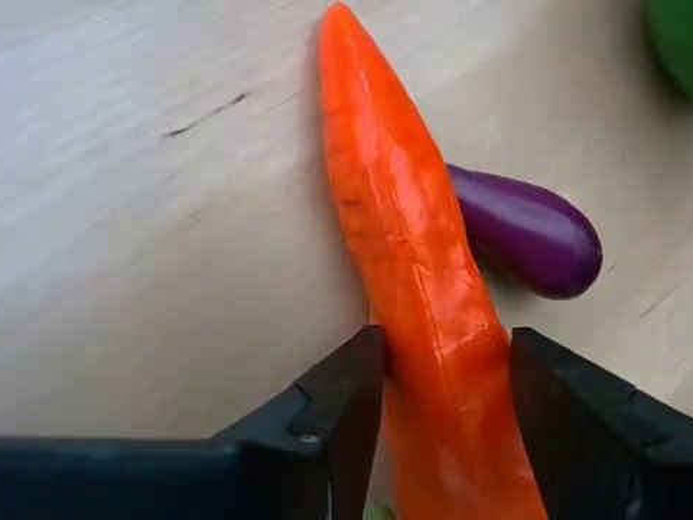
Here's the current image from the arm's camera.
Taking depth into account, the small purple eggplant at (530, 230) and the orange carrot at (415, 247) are 4.1 cm apart.
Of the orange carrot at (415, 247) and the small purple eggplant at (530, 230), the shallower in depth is the orange carrot.
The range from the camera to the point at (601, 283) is 15.3 cm.
